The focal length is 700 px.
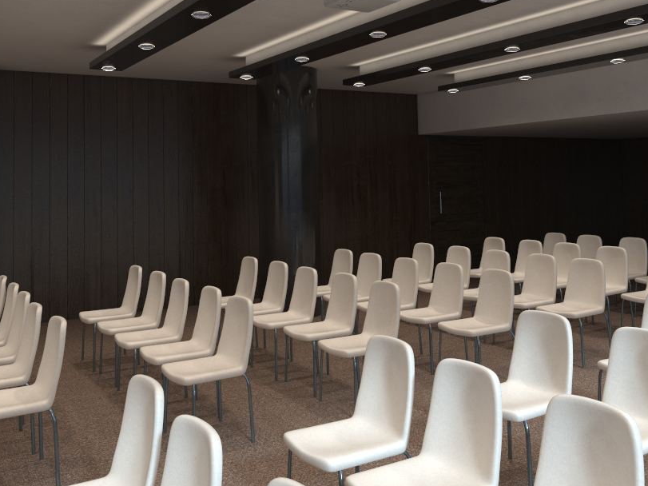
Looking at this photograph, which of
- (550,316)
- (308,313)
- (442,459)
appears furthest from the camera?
(308,313)

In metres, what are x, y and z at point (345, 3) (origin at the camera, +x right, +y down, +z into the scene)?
(0.14, -1.55, 4.41)

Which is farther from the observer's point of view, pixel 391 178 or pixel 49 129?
pixel 391 178

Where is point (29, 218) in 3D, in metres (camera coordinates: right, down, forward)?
(-3.68, -0.30, 8.73)

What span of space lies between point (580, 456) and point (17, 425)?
402 centimetres

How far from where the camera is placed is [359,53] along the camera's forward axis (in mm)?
7898

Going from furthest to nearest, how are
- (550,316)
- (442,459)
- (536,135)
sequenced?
(536,135)
(550,316)
(442,459)

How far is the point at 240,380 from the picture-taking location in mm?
6220

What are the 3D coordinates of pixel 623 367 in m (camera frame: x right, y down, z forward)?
(1.55, 0.63, 3.79)

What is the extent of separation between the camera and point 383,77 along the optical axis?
326 inches

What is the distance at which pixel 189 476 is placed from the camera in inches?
97.0

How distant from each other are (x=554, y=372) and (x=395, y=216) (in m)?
7.69

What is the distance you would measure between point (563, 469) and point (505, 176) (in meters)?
10.9

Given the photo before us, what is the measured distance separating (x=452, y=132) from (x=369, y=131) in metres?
1.38

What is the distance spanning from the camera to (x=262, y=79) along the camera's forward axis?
8708 mm

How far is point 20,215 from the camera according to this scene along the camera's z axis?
867cm

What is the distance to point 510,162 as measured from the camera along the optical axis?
13.1 m

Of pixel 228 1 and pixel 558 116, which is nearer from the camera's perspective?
pixel 228 1

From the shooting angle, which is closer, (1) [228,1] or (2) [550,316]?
(2) [550,316]

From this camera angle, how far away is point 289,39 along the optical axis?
697 cm

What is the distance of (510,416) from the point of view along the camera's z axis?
150 inches

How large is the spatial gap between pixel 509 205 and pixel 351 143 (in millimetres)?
3661

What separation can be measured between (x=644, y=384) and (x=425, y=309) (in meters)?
3.10
